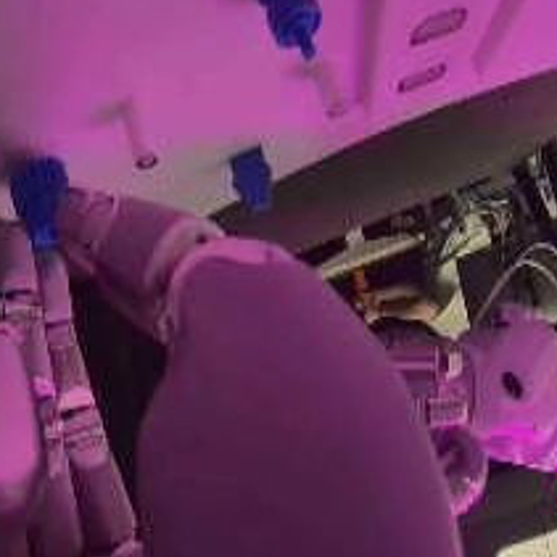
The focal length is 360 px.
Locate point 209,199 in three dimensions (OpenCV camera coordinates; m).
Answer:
(-0.043, -0.042, 0.231)

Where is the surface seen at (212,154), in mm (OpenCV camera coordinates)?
(-30, -50, 175)

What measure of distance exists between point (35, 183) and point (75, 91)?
3.1cm

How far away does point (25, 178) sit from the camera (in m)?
0.100

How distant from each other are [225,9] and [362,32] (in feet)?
0.195

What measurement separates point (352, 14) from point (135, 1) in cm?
7.5

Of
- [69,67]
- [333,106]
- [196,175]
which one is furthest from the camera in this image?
[196,175]

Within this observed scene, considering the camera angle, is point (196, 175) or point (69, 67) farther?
point (196, 175)

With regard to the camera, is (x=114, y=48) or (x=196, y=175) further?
(x=196, y=175)

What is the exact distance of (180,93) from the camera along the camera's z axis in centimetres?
11.9

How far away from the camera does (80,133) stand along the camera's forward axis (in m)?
0.109

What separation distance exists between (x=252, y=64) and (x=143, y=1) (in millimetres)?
52

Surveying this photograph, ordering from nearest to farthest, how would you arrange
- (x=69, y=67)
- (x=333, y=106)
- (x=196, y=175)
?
(x=69, y=67), (x=333, y=106), (x=196, y=175)

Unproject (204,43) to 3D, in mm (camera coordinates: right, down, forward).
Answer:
(-18, -58, 102)

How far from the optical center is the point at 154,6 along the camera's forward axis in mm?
80

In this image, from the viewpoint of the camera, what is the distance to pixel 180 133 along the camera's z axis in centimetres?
14.4

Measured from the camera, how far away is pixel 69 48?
0.250ft

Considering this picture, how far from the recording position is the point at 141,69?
98mm

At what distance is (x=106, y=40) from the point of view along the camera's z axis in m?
0.081

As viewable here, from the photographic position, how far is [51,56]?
7.4 cm

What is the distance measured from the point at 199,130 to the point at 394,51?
0.275 ft

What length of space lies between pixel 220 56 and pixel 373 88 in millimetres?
79

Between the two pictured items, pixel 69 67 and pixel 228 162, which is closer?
pixel 69 67
